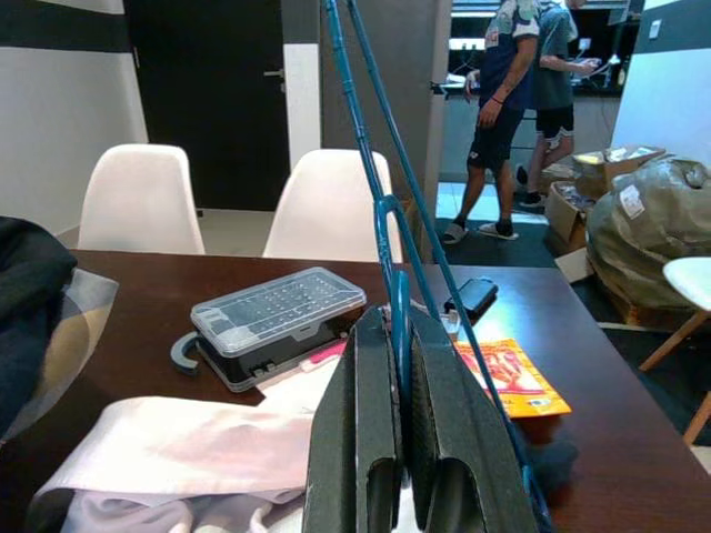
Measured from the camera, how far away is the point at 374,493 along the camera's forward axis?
2.58 inches

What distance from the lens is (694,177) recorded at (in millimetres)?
1654

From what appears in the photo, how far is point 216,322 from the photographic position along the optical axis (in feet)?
1.495

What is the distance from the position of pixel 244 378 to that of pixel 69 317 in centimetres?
17.9

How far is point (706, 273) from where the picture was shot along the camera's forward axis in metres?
1.328

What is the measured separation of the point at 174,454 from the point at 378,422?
21.4 centimetres

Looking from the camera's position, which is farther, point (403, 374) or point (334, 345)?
point (334, 345)

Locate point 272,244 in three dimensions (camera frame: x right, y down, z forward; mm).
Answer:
(-221, -43, 1237)

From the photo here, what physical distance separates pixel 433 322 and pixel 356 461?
3.7 centimetres

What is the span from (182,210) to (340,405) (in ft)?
3.468

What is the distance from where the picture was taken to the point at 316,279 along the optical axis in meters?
0.532

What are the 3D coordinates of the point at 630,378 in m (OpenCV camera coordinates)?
(0.270, 0.115, 0.436)

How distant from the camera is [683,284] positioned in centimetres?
128.0

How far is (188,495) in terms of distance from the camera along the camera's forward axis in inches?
9.23

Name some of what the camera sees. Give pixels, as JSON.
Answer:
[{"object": "blue hanger", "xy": [382, 240]}]

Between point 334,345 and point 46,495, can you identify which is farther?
point 334,345

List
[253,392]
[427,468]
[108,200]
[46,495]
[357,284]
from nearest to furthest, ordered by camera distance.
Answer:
1. [427,468]
2. [46,495]
3. [253,392]
4. [357,284]
5. [108,200]

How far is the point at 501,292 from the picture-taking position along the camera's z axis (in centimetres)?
60.4
